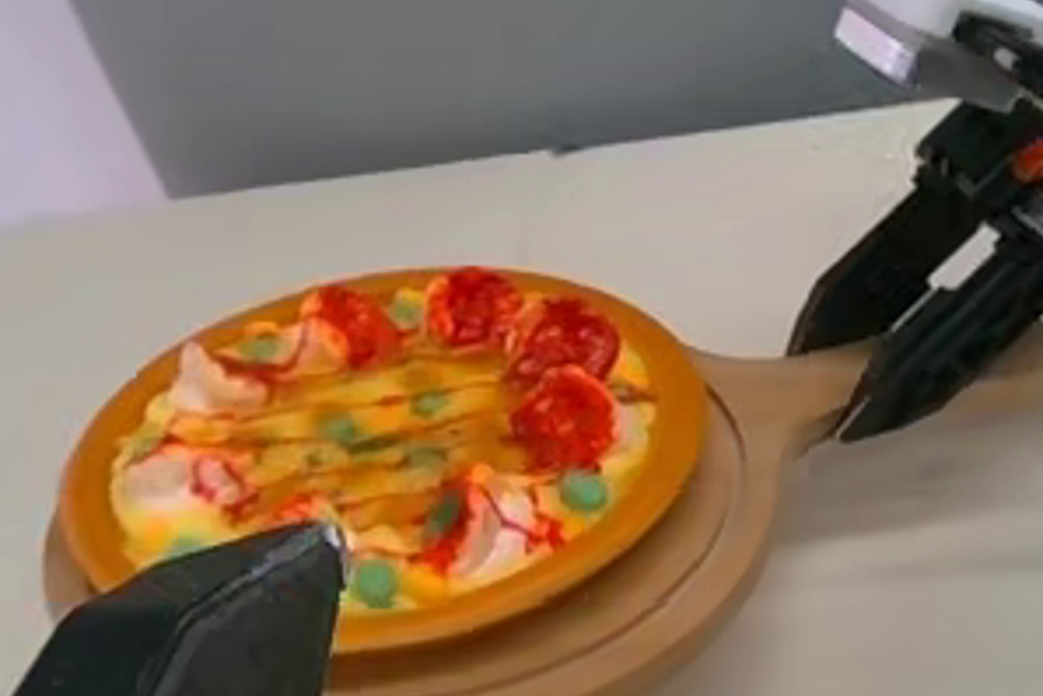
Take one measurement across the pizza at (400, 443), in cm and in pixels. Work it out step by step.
Actual size ≈ 14.2 cm
Edges: (110, 474), (657, 417)
Apparent size = sqrt((657 - 110)^2 + (474 - 417)^2) = 550 px
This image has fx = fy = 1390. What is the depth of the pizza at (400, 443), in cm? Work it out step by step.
Distance = focal length * actual size / apparent size = 1390 * 14.2 / 550 = 35.9 cm
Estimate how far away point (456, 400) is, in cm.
37.9
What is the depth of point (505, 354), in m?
0.394
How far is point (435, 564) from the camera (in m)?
0.320
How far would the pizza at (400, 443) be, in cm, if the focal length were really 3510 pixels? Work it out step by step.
Distance = focal length * actual size / apparent size = 3510 * 14.2 / 550 = 90.6 cm
